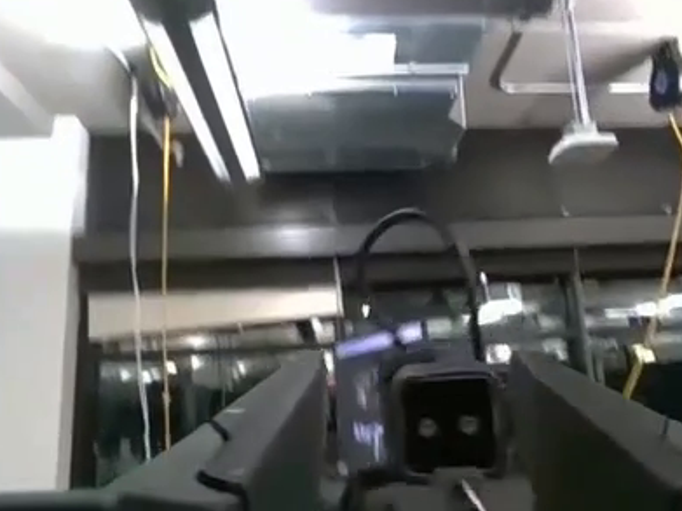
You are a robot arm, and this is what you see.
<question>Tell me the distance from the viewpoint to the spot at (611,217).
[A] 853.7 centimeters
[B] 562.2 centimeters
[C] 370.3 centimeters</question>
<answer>C</answer>
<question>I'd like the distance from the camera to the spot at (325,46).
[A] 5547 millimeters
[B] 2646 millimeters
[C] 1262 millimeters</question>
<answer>B</answer>
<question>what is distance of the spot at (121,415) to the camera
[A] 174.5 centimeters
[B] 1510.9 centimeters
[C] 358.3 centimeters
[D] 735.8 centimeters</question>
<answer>C</answer>
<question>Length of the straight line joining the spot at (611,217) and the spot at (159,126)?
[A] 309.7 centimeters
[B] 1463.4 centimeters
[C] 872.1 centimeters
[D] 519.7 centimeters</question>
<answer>A</answer>
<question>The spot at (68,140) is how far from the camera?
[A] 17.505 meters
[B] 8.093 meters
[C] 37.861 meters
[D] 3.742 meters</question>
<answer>D</answer>
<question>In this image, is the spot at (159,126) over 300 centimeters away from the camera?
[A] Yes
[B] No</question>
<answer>A</answer>
